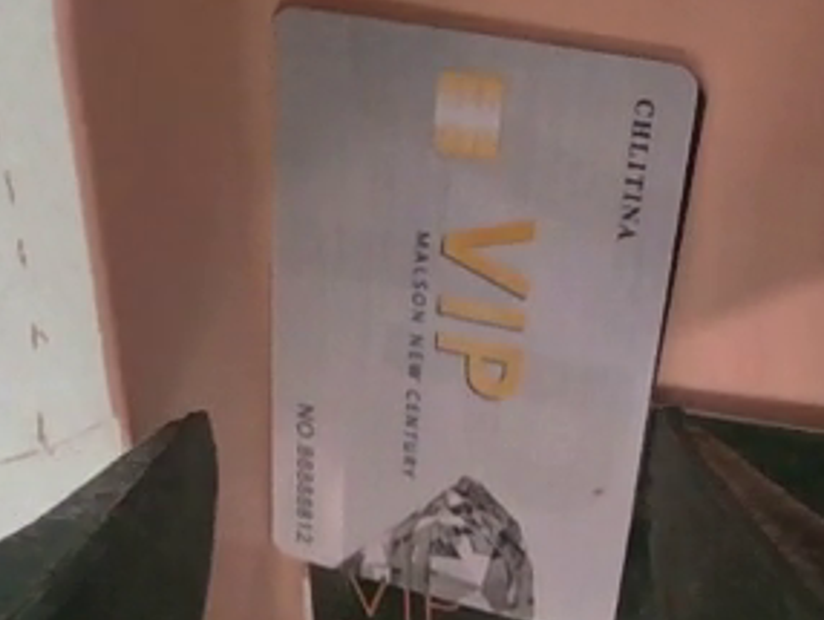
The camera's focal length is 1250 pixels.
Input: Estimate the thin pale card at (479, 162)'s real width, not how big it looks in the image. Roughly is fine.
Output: It's about 5 cm across.
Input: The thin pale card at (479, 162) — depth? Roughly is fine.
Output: Depth: 16 cm.
